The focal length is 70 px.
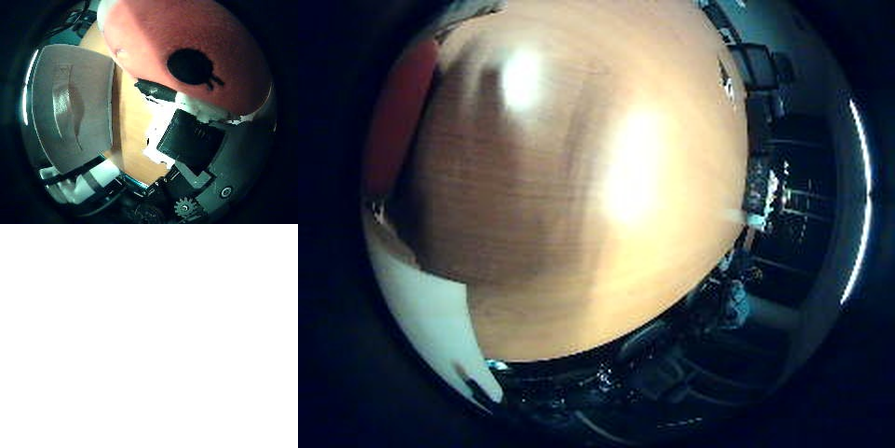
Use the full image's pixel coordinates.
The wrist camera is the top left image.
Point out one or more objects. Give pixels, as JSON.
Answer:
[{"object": "red toy", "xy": [186, 42]}]

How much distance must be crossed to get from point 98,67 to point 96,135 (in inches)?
5.21

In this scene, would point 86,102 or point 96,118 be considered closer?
point 86,102

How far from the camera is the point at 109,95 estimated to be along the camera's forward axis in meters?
0.133

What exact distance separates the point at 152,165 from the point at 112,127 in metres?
0.124

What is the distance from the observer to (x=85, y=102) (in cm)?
9.1

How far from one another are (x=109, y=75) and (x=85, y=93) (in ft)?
0.196

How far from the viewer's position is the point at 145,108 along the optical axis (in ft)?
0.349

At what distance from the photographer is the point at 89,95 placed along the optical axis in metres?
0.096

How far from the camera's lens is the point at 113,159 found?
193mm

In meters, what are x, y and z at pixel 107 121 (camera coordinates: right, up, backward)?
(-0.090, -0.026, -0.141)

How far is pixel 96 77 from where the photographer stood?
98 millimetres

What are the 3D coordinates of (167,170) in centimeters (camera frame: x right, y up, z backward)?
(3.7, -11.6, -10.5)

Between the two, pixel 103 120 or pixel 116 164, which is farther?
pixel 116 164

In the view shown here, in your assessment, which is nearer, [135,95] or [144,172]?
[135,95]

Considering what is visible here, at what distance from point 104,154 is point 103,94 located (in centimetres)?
24.1

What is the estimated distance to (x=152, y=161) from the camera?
0.117 m

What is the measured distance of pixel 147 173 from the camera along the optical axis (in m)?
0.130
